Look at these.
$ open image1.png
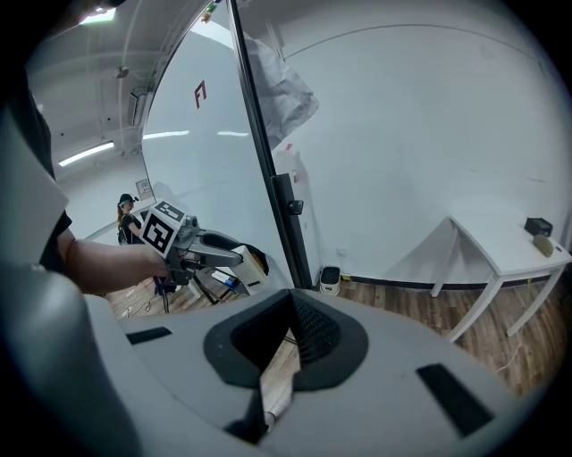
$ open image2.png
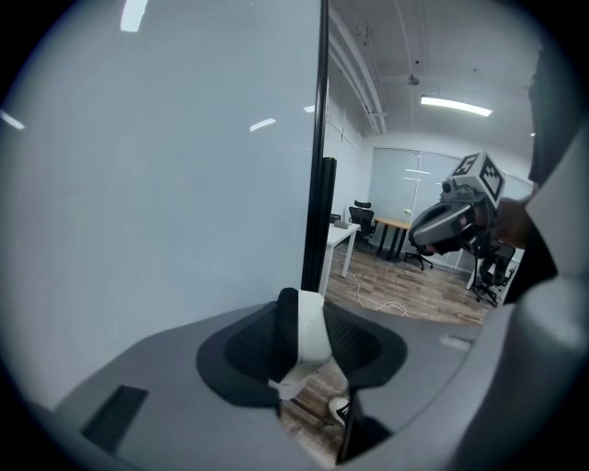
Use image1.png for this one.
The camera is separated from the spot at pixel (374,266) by 109.8 cm.
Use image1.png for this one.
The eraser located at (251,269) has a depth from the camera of 27.3 cm.
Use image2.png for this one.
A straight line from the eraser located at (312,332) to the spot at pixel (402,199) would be 339.1 cm long.
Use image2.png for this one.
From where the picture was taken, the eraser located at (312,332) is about 9.7 cm away.
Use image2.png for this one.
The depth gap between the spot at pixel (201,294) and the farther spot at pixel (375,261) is 220.5 cm.
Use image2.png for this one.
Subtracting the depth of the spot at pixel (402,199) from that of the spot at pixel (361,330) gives -242.5 cm.
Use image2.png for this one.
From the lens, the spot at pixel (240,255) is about 10.1 cm away.
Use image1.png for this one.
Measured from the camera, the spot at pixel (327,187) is 104.1 cm away.
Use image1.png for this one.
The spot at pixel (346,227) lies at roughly 109.4 cm from the camera.
